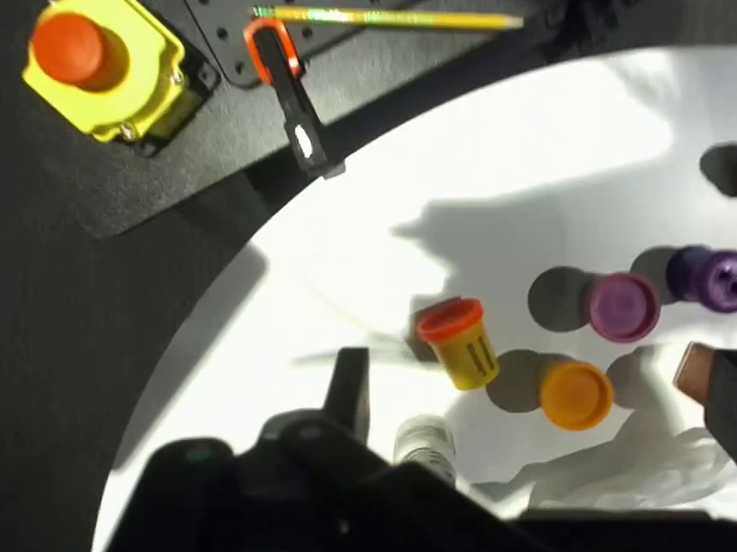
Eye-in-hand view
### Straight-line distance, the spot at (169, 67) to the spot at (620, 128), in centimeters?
~31.7 cm

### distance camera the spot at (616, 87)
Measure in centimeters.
~45.7 cm

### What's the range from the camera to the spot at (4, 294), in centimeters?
~133.1 cm

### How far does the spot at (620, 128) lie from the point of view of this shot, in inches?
~18.2 in

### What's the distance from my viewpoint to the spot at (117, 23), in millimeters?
~384 mm

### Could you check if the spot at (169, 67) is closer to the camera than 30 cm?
no

